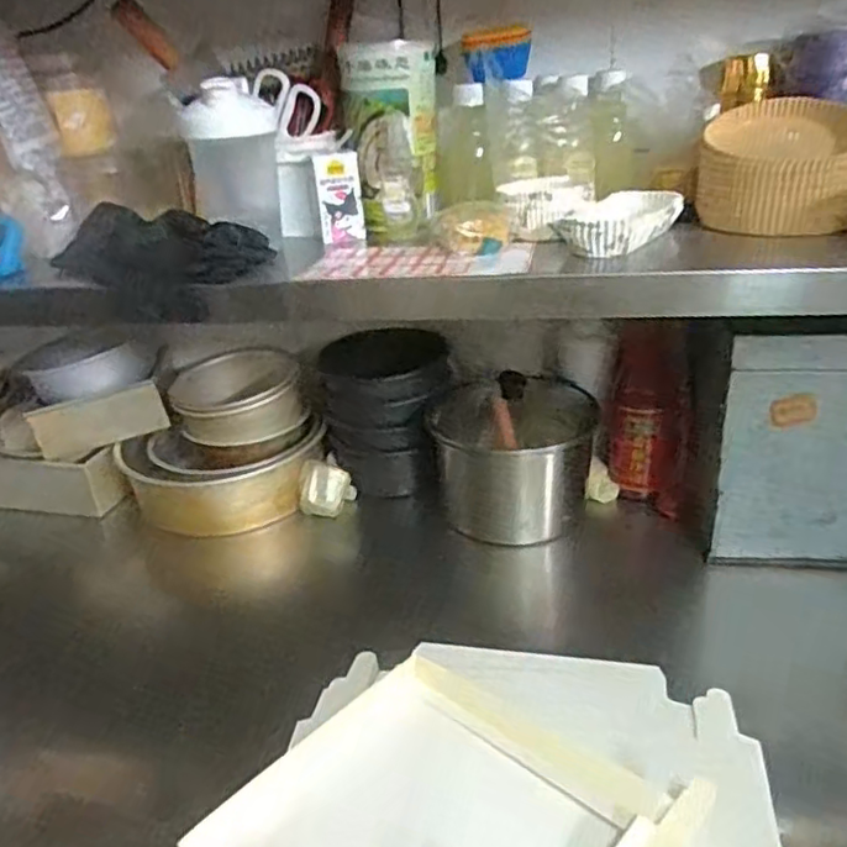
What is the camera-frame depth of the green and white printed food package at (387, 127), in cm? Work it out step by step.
Edge pixels: (384, 41), (401, 240)
True size parallel to the image plane ≈ 21.0 cm
Size in pixels = √((401 − 384)² + (240 − 41)²) = 200 px
Focal length ≈ 750 px
Depth = focal length × true size / size in pixels = 750 × 21.0 / 200 = 78.8 cm
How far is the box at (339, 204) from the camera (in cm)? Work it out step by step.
Edge pixels: (333, 152), (345, 247)
True size parallel to the image plane ≈ 10.0 cm
Size in pixels = √((345 − 333)² + (247 − 152)²) = 96 px
Depth = focal length × true size / size in pixels = 750 × 10.0 / 96 = 78.1 cm
